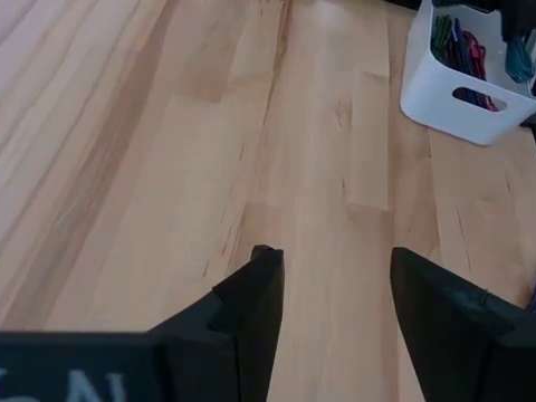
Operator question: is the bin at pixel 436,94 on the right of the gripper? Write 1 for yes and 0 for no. 1
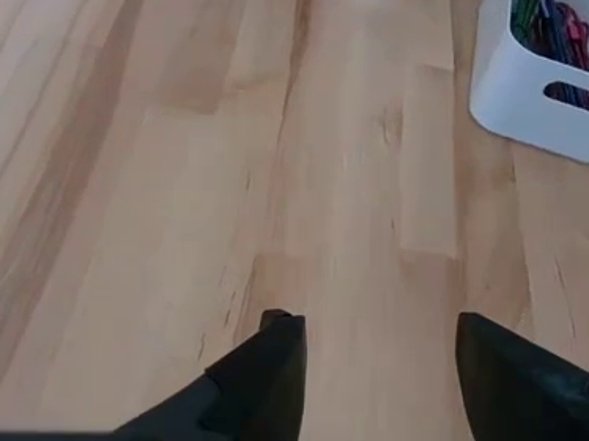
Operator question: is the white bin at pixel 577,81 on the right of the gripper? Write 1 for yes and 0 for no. 1
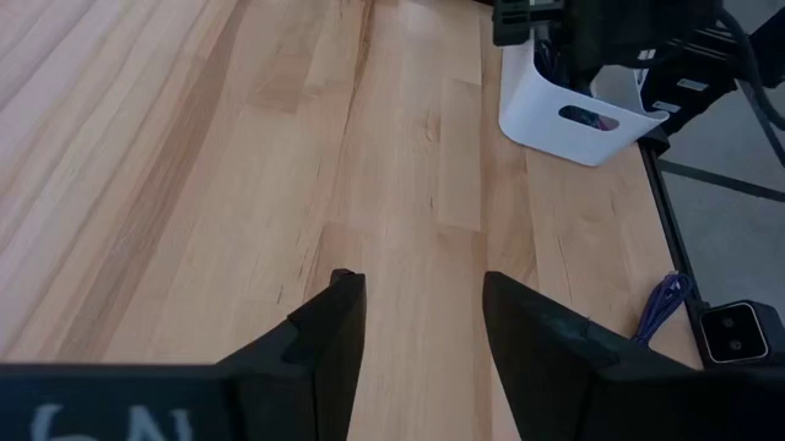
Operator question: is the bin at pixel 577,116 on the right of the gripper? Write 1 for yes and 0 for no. 1
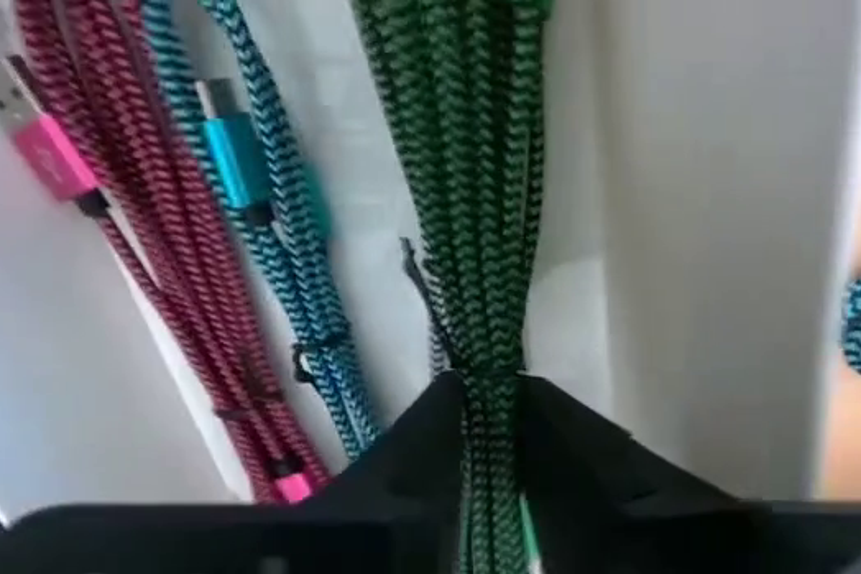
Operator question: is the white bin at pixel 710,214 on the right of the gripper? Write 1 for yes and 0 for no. 1
